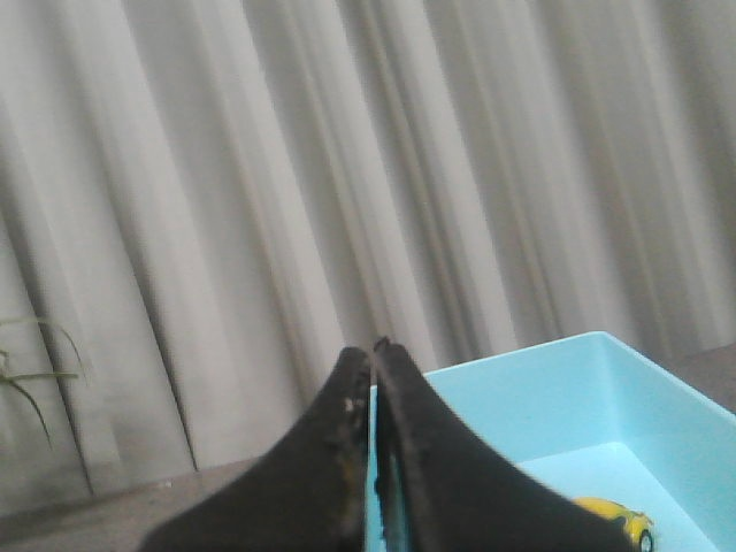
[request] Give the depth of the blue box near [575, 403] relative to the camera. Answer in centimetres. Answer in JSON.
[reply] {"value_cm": 51.0}
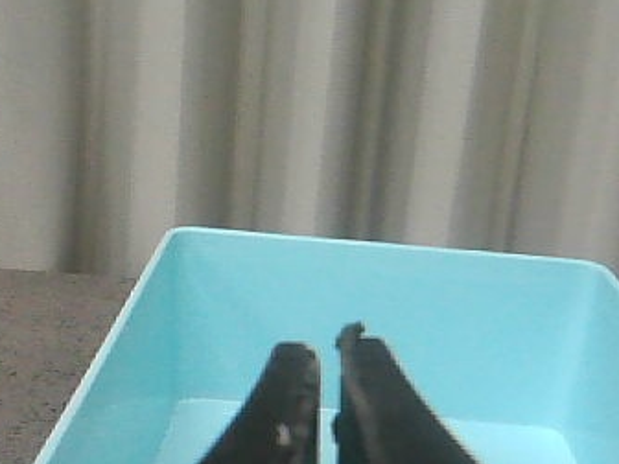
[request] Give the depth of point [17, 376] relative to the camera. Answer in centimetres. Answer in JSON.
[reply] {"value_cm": 54.8}
